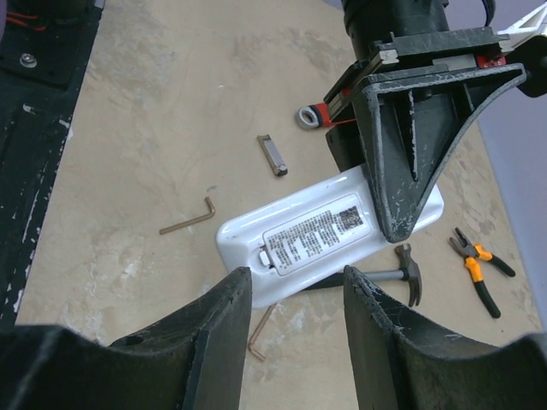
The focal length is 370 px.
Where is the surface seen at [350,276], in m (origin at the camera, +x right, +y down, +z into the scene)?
(0.026, 0.024, 0.124)

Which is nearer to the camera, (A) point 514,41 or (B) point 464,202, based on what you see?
(A) point 514,41

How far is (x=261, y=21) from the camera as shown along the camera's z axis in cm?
56.6

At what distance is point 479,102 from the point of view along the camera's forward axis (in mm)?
199

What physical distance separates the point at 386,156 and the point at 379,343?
13.6 centimetres

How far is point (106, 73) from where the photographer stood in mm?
408

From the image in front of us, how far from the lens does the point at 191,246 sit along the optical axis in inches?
14.51

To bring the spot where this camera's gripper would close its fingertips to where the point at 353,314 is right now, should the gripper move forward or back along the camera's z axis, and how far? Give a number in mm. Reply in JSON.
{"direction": "back", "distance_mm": 38}

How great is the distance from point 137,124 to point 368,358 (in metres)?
0.372

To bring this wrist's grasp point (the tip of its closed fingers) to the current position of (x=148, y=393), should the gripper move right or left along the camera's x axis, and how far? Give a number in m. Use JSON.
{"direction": "left", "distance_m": 0.027}

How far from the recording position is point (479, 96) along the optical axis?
200 mm

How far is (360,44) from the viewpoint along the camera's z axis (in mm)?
221

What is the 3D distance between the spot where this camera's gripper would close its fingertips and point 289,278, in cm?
4.0

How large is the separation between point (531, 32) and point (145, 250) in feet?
1.103

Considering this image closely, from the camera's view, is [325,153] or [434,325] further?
[325,153]

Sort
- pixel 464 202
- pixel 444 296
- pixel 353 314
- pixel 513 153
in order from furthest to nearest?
1. pixel 513 153
2. pixel 464 202
3. pixel 444 296
4. pixel 353 314

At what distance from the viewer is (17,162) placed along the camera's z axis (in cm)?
33.4

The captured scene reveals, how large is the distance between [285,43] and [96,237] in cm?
39.9

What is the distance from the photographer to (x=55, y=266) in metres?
0.312

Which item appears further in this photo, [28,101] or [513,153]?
[513,153]

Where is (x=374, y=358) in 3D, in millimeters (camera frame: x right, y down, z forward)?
(22, 34, 80)

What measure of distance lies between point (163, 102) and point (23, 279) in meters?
0.224

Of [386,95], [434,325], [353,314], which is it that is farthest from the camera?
[386,95]

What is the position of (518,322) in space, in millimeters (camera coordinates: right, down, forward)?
(382, 184, 544)

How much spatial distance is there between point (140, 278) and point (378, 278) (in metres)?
0.269

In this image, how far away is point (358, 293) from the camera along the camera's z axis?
108 millimetres

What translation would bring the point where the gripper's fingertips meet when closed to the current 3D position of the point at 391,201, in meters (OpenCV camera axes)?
(0.053, -0.030, 0.045)
